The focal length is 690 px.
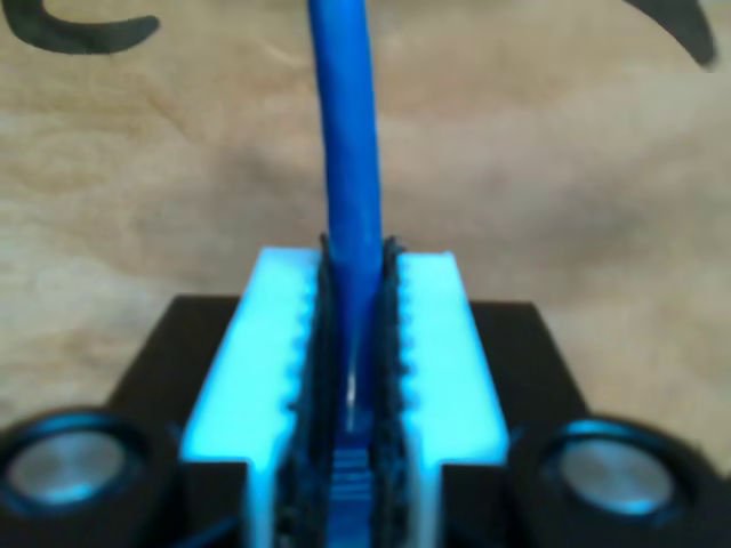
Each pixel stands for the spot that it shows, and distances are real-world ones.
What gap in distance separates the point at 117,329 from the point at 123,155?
0.111 meters

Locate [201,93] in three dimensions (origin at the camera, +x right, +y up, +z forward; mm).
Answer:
(-70, 73, 284)

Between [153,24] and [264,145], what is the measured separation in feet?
0.216

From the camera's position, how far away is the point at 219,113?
291 mm

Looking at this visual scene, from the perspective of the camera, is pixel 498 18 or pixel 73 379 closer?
pixel 498 18

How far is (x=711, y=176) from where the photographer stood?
339 mm

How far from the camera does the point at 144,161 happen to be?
0.304m

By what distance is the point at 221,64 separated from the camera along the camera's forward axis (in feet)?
0.909

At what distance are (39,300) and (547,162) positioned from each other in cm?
25.9

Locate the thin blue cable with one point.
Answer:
(351,171)

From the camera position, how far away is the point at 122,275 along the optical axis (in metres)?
0.348

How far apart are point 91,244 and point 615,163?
0.250 metres

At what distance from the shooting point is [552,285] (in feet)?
1.254

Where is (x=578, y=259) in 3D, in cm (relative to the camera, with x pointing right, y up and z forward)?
(10.9, 0.6, 37.1)

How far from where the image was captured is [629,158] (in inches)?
12.86

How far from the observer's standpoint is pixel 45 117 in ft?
0.936
